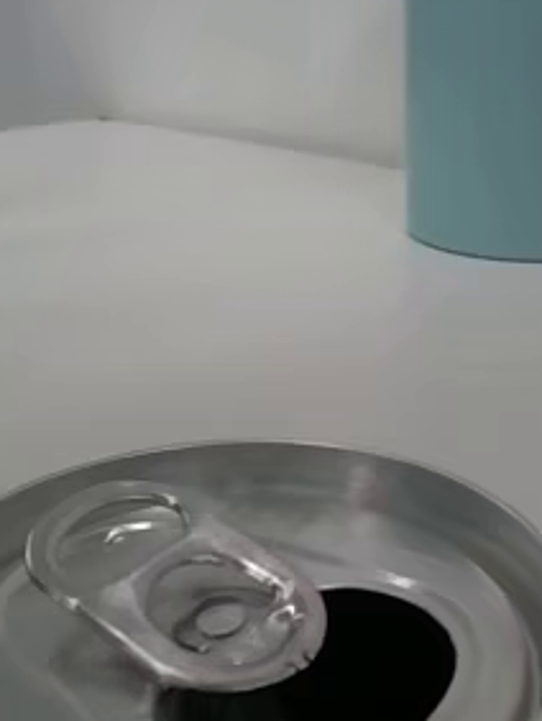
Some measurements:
Relative to the camera, is the surface at column 136, row 19 nearer than the surface at column 533, row 384? (yes/no) no
Checking: how far is the surface at column 517, row 504 from the surface at column 476, row 193? Use centimeters. Leave out the unit. 27.9
Depth to the surface at column 8, row 351, please. Use centimeters. Leave out the unit. 43.8
Checking: how far is the surface at column 435, row 438 from my camera right now? Use centimeters. Leave out the unit. 33.5
How much is the distance from the surface at column 435, row 438 to the surface at column 533, row 384? Use centimeters. Leave out the unit. 6.3
Is the distance from the camera to the surface at column 517, row 504 greater than the distance to the surface at column 476, row 193? (yes/no) no
Give me the range from the camera to the surface at column 359, row 443. Use centimeters. Leave out the unit. 33.6
Give the 3D distance separating the surface at column 8, row 351 and the surface at column 136, row 19. Use centimeters. Leave out the unit. 65.7
